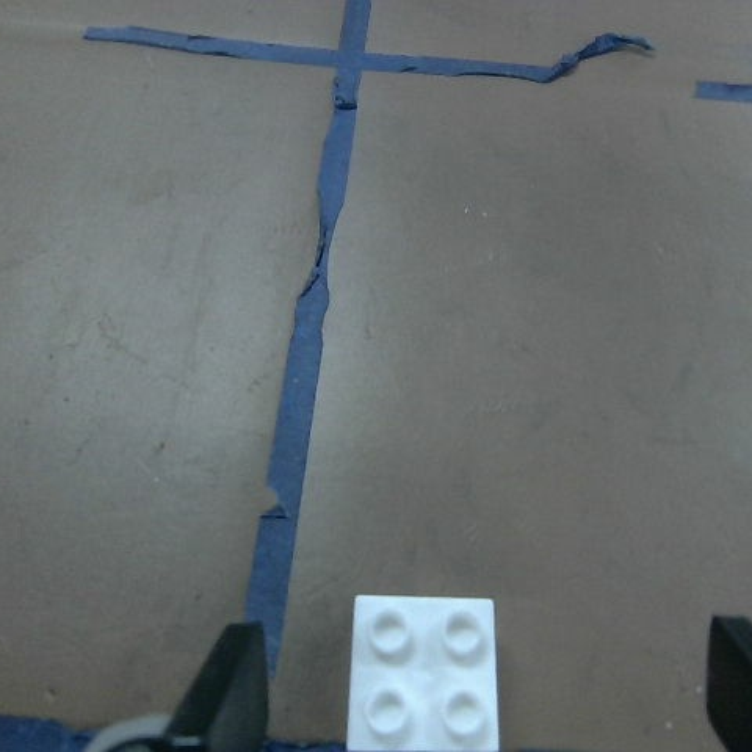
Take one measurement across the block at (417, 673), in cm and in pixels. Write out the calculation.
Physical size: about 3.1 cm
Edge pixels: (351, 673), (495, 673)
Size in the image = 495 - 351 = 144 px
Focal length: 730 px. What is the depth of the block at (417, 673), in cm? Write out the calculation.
Depth = focal length * physical size / size in the image = 730 * 3.1 / 144 = 15.7 cm
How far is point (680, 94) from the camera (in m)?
0.283
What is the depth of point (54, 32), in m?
0.278
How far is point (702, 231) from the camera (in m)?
0.249
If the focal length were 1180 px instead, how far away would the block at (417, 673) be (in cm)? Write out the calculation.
Depth = focal length * physical size / size in the image = 1180 * 3.1 / 144 = 25.4 cm
